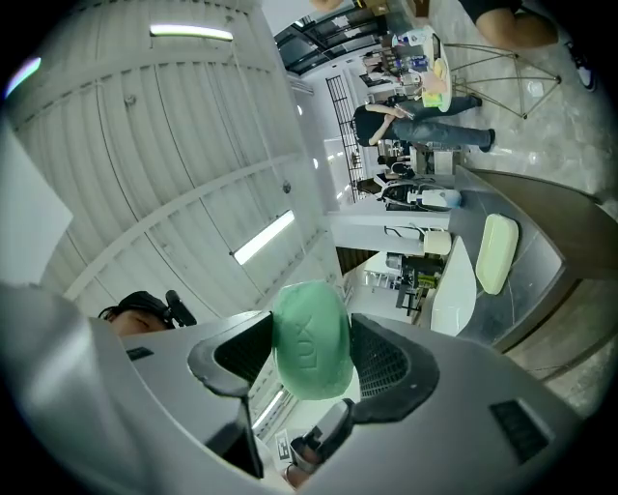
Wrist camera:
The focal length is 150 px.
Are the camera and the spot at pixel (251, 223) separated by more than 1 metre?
yes
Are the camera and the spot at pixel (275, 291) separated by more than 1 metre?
yes
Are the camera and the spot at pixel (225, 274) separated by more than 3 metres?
no
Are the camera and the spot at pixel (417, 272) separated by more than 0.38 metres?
yes
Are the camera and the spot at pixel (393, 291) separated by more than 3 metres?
yes
